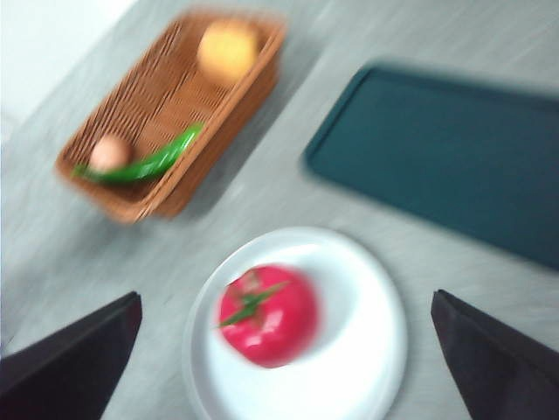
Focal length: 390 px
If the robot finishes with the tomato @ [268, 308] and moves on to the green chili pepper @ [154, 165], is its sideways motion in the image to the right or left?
left
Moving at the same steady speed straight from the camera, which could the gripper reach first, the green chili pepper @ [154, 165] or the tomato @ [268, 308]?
the tomato
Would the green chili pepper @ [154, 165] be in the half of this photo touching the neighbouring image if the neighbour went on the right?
no
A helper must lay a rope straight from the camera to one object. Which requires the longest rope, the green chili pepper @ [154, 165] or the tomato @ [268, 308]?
the green chili pepper
